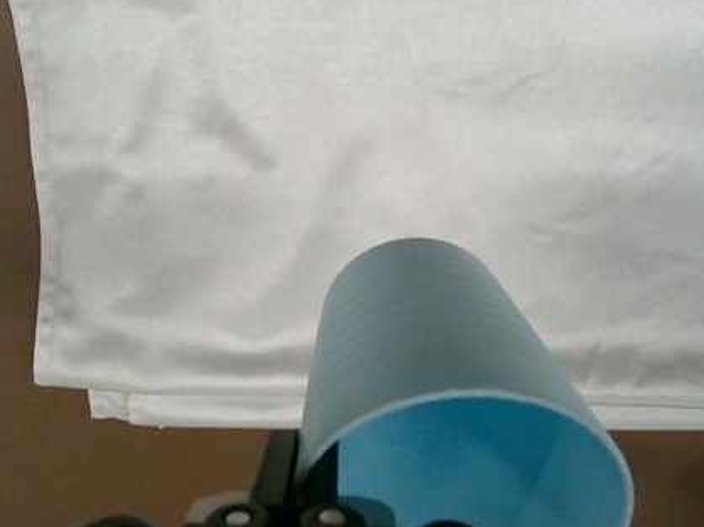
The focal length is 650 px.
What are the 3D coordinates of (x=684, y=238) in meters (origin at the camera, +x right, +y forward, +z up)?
(0.195, 0.383, 0.015)

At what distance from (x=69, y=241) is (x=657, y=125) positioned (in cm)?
34.8

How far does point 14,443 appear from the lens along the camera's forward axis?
44.1 cm

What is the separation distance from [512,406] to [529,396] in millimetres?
66

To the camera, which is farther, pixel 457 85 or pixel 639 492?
pixel 639 492

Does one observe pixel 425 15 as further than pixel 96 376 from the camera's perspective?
No

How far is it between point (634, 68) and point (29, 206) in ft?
1.172

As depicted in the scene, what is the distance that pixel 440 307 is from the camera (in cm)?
15.3

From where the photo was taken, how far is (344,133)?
0.367m

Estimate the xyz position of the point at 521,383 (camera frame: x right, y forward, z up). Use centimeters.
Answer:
(3.2, 12.5, -2.3)

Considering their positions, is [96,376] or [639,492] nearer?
[96,376]

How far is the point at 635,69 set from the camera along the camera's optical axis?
354 millimetres

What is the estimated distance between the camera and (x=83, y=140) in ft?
1.217

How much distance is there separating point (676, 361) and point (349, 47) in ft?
0.893

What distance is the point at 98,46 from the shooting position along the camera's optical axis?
1.156 ft

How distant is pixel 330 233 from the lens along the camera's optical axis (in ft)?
1.262

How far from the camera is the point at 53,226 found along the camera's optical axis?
38.8cm
